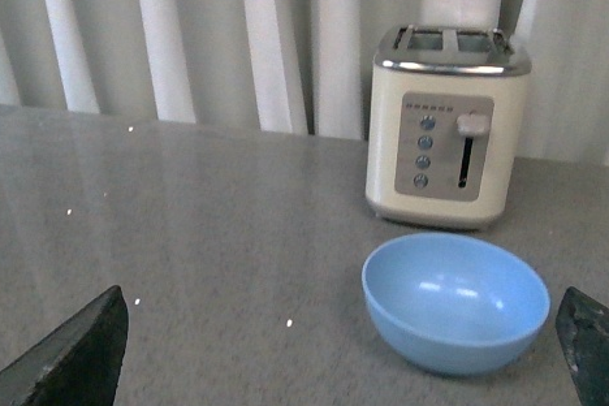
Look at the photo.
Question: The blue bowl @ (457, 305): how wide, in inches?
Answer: approximately 4.9 inches

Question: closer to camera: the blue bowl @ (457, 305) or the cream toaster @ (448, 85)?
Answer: the blue bowl

